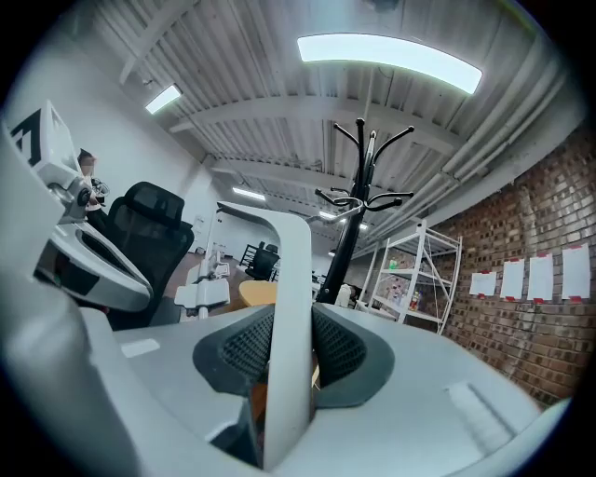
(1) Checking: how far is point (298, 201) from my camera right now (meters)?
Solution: 4.55
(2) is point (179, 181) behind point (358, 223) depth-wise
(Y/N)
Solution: Y
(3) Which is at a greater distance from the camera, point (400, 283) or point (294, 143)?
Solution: point (294, 143)
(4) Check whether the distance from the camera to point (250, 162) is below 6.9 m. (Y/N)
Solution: Y
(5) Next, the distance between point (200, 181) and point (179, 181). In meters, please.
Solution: 0.66
